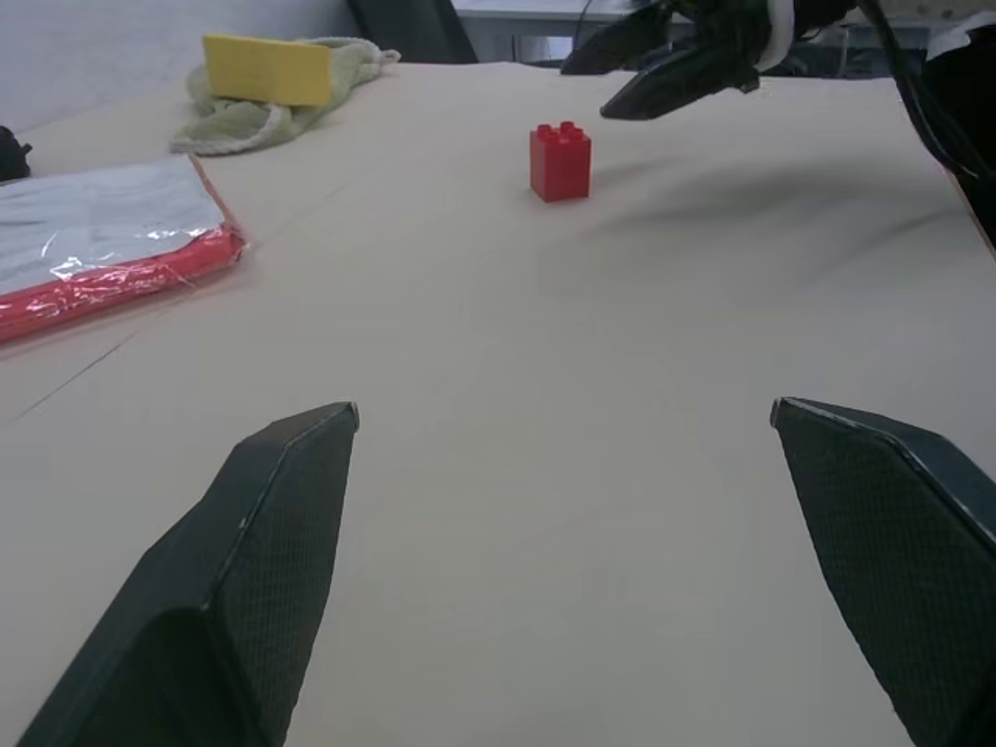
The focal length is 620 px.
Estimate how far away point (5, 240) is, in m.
0.354
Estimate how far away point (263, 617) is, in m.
0.063
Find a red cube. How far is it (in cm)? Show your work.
Pixel: (559, 161)
Edge pixels: (560, 123), (560, 201)
Apparent size = 201 - 123 = 78 px
Real size ~ 5.0 cm
Depth = focal length * real size / apparent size = 620 * 5.0 / 78 = 39.7 cm
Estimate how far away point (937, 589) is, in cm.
6.5
